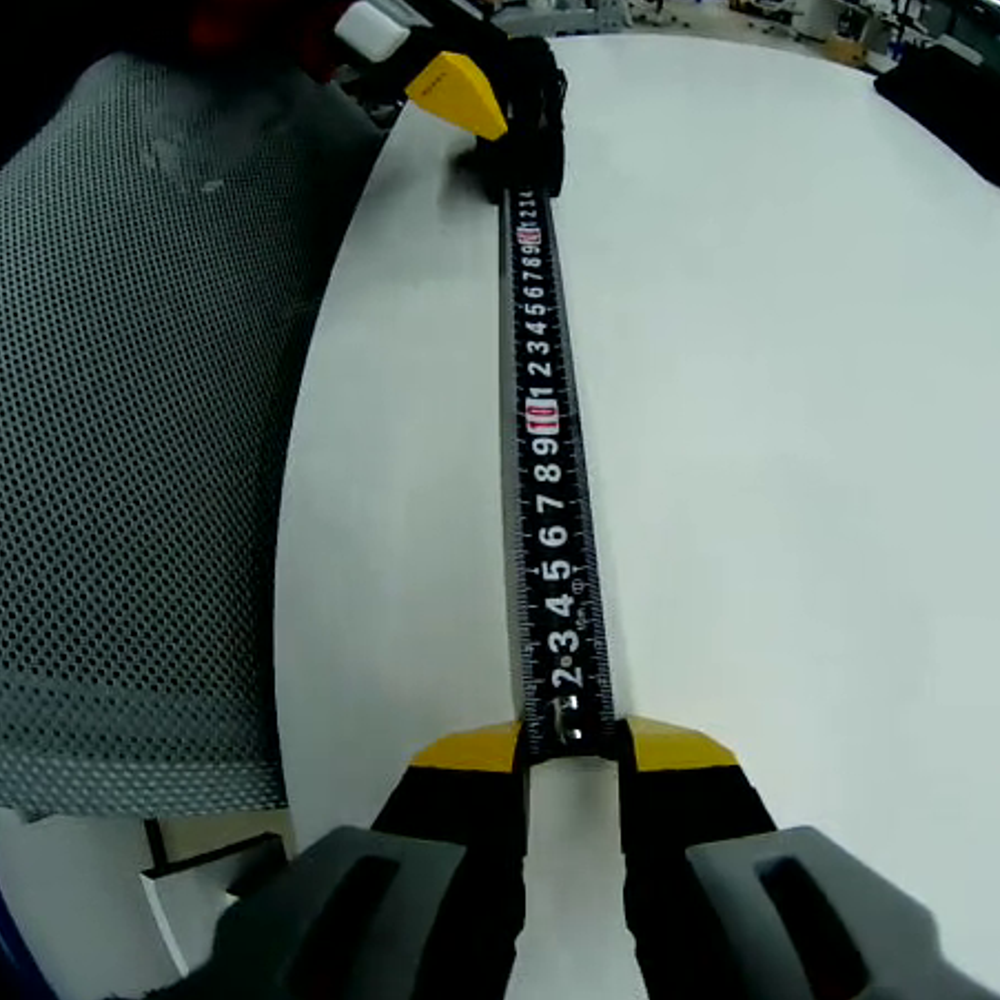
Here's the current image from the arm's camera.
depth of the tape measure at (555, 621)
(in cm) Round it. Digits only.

12

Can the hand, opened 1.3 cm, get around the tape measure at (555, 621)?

no

